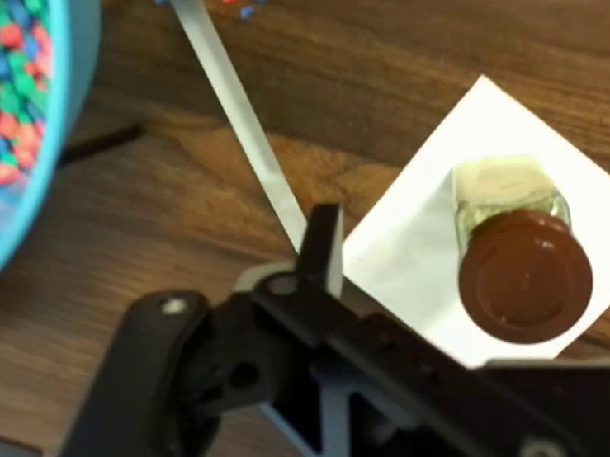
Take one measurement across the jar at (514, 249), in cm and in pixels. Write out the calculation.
True size: about 3.8 cm
Edge pixels: (463, 252), (580, 246)
Size in the image = sqrt((580 - 463)^2 + (252 - 246)^2) = 117 px
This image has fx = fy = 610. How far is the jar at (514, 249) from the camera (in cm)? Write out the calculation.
Distance = focal length * true size / size in the image = 610 * 3.8 / 117 = 19.8 cm
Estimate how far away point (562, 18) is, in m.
0.28
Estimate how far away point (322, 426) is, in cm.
9.9
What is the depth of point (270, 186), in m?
0.30
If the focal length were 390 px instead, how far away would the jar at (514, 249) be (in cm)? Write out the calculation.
Distance = focal length * true size / size in the image = 390 * 3.8 / 117 = 12.7 cm
